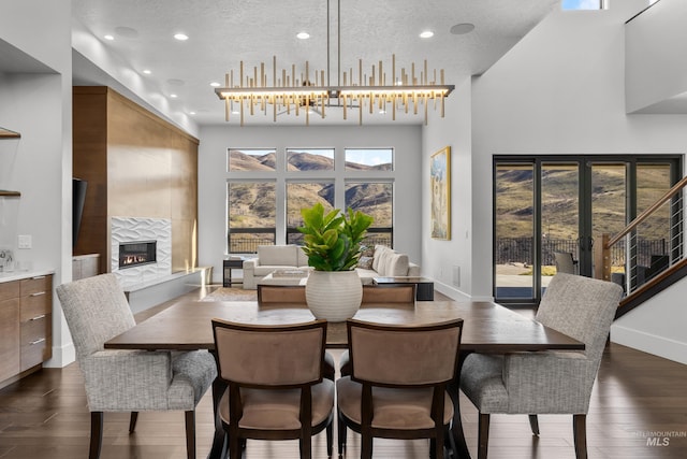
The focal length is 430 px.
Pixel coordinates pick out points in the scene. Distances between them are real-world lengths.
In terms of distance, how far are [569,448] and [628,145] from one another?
5.56 meters

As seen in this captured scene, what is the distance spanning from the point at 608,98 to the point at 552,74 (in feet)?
2.93

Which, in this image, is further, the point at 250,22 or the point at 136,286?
the point at 136,286

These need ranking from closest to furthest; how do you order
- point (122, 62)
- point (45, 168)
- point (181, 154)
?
point (45, 168) → point (122, 62) → point (181, 154)

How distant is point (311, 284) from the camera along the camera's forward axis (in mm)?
2127

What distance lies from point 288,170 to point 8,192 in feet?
19.4

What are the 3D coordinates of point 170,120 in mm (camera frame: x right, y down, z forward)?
(-2935, -1836, 7309)

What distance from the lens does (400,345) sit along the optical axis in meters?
1.57

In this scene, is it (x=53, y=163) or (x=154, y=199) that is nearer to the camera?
(x=53, y=163)

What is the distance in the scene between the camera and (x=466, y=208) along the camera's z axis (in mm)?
6367

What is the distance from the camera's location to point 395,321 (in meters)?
2.13

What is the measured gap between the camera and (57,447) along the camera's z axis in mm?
2295

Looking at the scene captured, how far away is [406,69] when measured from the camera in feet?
19.3

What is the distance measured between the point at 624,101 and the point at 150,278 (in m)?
7.57

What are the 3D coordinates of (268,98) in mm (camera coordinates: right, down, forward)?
(-686, -1204, 3967)

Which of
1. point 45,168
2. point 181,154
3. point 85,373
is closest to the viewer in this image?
point 85,373

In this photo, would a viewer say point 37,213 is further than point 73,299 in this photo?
Yes

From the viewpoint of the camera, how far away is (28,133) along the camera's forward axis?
3613mm

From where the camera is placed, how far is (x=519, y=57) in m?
6.25

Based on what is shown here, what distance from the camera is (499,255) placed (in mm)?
6633

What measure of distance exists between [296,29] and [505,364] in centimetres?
406

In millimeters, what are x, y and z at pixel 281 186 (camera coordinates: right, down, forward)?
(-1300, -905, 9094)

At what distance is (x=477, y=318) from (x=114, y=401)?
1.79 m
